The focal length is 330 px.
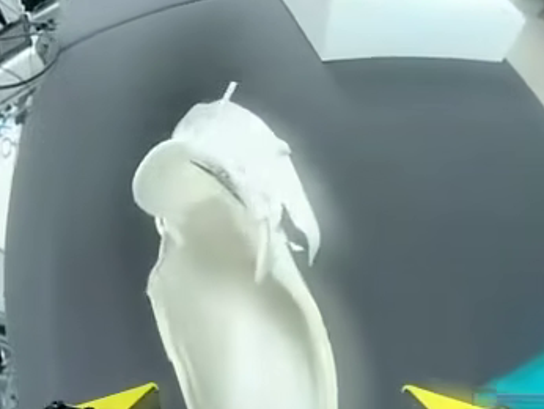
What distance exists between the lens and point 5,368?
0.217 metres

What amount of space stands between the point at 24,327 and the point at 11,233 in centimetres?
10.9

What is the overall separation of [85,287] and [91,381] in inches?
3.21

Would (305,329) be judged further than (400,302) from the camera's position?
No

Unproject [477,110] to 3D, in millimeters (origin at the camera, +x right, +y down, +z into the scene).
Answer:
(238, -124, 332)

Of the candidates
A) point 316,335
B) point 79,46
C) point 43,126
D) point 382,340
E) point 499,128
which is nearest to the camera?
point 316,335

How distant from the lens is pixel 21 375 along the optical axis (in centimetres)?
21.5

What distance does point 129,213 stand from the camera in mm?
281

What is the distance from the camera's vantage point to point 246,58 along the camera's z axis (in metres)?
0.367

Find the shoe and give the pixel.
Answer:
(241, 323)

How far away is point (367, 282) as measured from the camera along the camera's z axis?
0.804 ft

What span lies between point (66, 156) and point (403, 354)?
1.260 feet

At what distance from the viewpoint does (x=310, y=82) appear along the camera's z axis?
344 mm

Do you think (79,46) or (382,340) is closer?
(382,340)

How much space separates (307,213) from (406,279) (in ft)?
0.317

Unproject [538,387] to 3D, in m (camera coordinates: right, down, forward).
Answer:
(0.173, 0.107, 0.137)

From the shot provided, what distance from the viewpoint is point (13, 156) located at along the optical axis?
334 mm

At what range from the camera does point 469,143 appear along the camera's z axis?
1.009 feet
